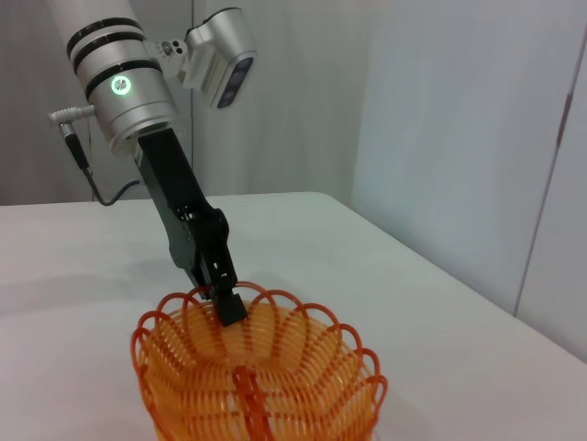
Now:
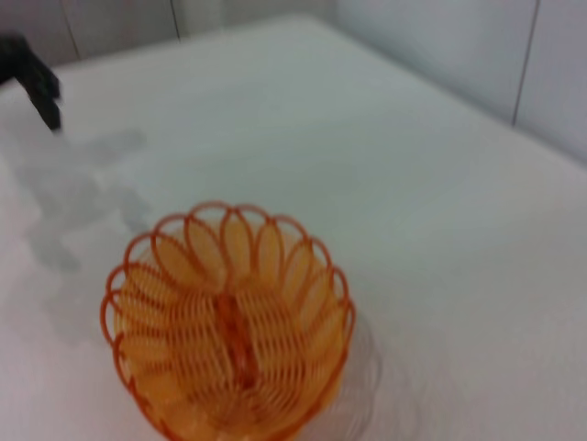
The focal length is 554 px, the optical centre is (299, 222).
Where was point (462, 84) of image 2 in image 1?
[466, 275]
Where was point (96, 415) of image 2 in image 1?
out of view
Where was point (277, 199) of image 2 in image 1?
hidden
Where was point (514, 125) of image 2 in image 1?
[515, 315]
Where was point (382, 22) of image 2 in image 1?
[393, 212]
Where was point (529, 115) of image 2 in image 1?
[530, 310]
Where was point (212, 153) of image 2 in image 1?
hidden
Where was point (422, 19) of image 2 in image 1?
[431, 213]
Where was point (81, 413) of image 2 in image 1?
out of view
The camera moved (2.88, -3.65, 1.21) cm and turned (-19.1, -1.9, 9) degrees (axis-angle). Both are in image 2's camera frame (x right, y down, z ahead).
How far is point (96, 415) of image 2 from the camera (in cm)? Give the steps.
Match in image 1: out of view, so can't triangulate
Depth ≈ 33.2 cm
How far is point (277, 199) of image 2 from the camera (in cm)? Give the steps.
Match in image 1: hidden, so can't triangulate
Depth ≈ 49.2 cm
